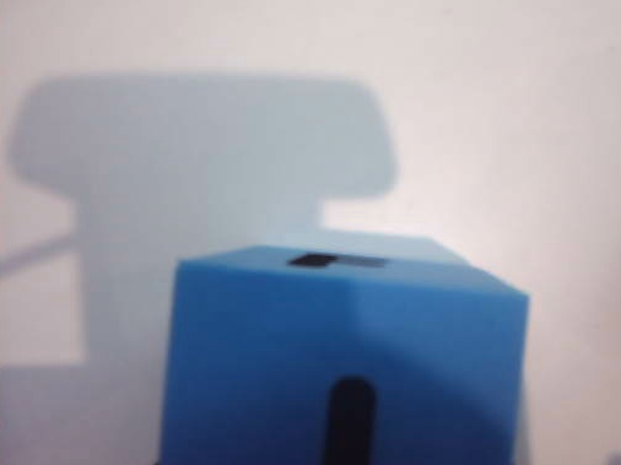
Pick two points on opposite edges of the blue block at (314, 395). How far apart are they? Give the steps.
True size ≈ 4.8 cm
Opposite edges: (168, 382), (515, 413)
Size in the image = √((515 - 168)² + (413 - 382)²) = 348 px
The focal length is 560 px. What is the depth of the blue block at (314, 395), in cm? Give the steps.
Depth = focal length · true size / size in the image = 560 · 4.8 / 348 = 7.7 cm
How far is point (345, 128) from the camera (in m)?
0.13
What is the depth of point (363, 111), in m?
0.13
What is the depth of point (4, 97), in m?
0.12
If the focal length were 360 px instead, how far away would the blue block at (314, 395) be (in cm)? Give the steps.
Depth = focal length · true size / size in the image = 360 · 4.8 / 348 = 5.0 cm
